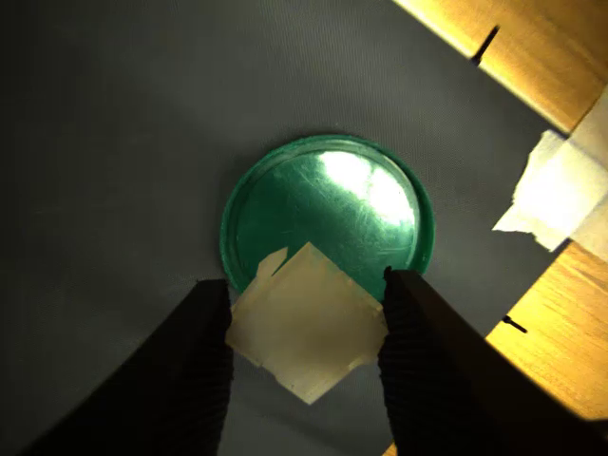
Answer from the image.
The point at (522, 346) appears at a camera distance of 23.4 centimetres.
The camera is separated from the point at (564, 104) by 21.0 centimetres.
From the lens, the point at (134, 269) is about 21.2 centimetres away.
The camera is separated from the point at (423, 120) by 20.8 centimetres.
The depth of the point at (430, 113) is 20.7 centimetres.
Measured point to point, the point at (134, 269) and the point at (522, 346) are 15.5 centimetres apart.
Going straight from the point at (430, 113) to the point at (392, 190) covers 3.0 centimetres.
